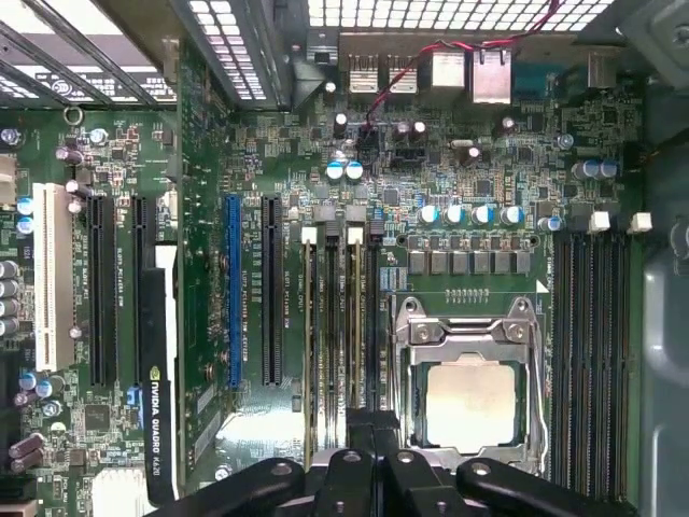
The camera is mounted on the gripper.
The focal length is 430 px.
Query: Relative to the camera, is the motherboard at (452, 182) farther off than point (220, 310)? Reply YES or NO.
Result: YES
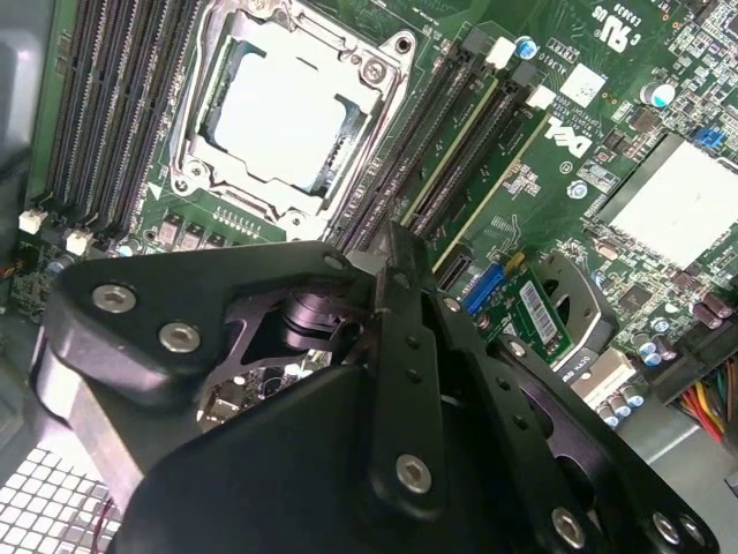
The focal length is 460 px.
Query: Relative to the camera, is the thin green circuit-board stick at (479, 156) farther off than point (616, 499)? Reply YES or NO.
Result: YES
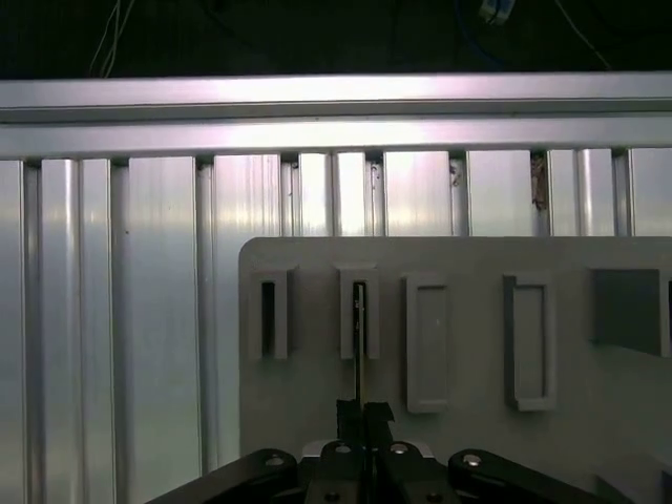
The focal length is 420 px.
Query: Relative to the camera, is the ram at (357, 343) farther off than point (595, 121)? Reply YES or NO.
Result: NO
